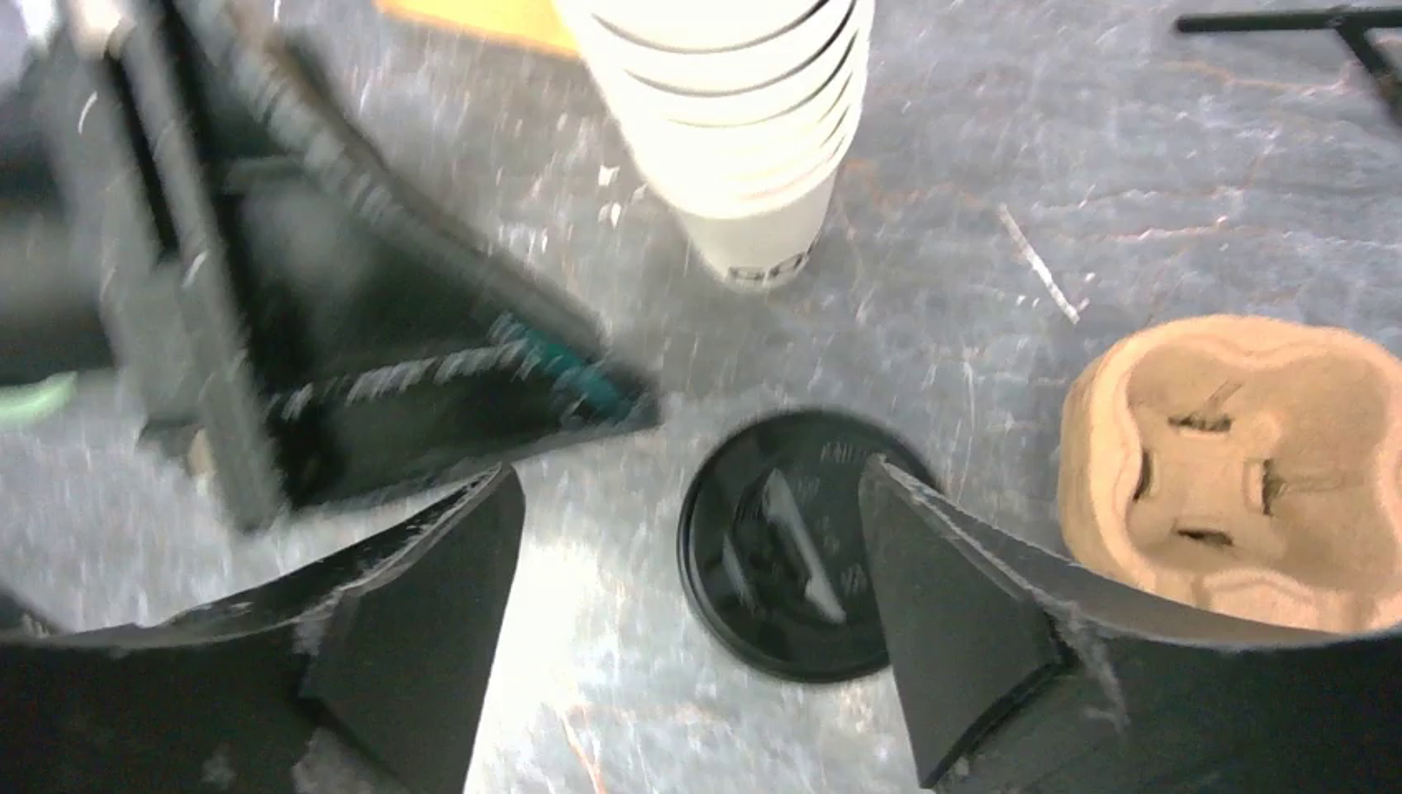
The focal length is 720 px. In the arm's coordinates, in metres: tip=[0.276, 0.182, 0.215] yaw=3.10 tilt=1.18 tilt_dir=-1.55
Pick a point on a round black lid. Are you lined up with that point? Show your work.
Round black lid: at (771, 550)
Going straight down, the gripper lands at: (732, 525)
Gap right in the picture ≈ 0.012 m
Gap up in the picture ≈ -0.007 m
Picture right, in the arm's axes = (cos(yaw), sin(yaw)) = (cos(3.10), sin(3.10)) = (-0.999, 0.042)
Picture up, in the arm's axes = (-sin(yaw), cos(yaw)) = (-0.042, -0.999)
Move = gap right × picture right + gap up × picture up = 0.012 × (-0.999, 0.042) + (-0.007) × (-0.042, -0.999) = (-0.012, 0.007) m
New position = tip + move = (0.276, 0.182) + (-0.012, 0.007) = (0.264, 0.189) m
Distance to move = √((-0.012)² + 0.007²) = 0.014 m
Lined up (within 0.02 m)? 0.014 < 0.02, so yes
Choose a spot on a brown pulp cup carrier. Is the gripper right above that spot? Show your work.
Brown pulp cup carrier: at (1229, 492)
Going straight down, the gripper lands at: (732, 525)
Gap right in the picture ≈ 0.188 m
Gap up in the picture ≈ 0.019 m
Picture right, in the arm's axes = (cos(yaw), sin(yaw)) = (cos(3.10), sin(3.10)) = (-0.999, 0.042)
Picture up, in the arm's axes = (-sin(yaw), cos(yaw)) = (-0.042, -0.999)
Move = gap right × picture right + gap up × picture up = 0.188 × (-0.999, 0.042) + 0.019 × (-0.042, -0.999) = (-0.189, -0.011) m
New position = tip + move = (0.276, 0.182) + (-0.189, -0.011) = (0.087, 0.171) m
Distance to move = √((-0.189)² + (-0.011)²) = 0.189 m
Lined up (within 0.02 m)? 0.189 ≥ 0.02, so no
